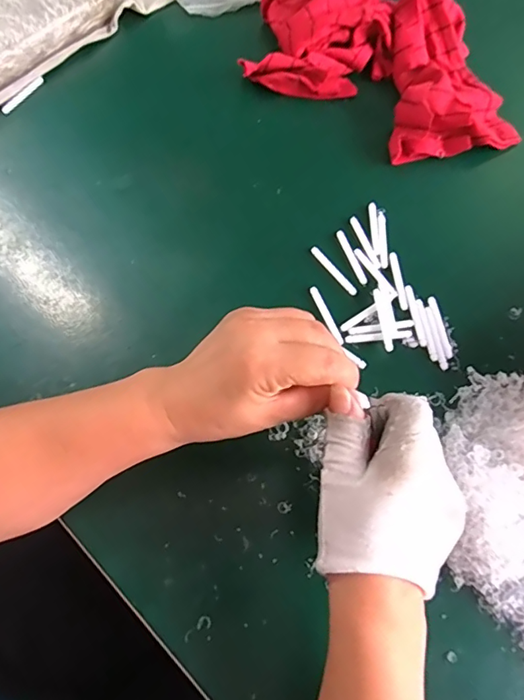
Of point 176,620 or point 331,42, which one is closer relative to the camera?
point 176,620

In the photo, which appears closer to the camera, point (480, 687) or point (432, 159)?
point (480, 687)

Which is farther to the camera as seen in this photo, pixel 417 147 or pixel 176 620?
pixel 417 147

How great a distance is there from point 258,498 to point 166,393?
4.76 inches

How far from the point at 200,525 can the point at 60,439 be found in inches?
4.81

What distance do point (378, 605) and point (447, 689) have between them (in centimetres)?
13.3

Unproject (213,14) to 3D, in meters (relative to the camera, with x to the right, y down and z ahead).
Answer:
(-0.059, -0.404, 0.577)

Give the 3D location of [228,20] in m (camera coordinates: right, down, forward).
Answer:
(-0.040, -0.398, 0.579)

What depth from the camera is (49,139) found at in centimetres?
49.0

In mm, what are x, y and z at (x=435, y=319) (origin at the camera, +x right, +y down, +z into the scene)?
(156, -27, 441)

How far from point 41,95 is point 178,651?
0.54m

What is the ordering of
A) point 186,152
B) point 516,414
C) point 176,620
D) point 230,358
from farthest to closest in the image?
1. point 186,152
2. point 516,414
3. point 176,620
4. point 230,358

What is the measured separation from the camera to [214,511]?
37.0cm

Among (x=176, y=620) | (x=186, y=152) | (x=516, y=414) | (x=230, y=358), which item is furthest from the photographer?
(x=186, y=152)

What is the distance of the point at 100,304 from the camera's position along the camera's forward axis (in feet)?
1.39

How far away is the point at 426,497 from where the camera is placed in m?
0.28

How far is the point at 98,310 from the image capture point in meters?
0.42

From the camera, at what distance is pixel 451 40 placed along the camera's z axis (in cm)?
54.9

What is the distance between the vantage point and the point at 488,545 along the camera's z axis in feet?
1.16

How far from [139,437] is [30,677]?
11.77 inches

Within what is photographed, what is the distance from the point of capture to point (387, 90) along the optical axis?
1.796 ft

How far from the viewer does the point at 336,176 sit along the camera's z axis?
496 millimetres

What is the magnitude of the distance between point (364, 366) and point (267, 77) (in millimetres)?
337
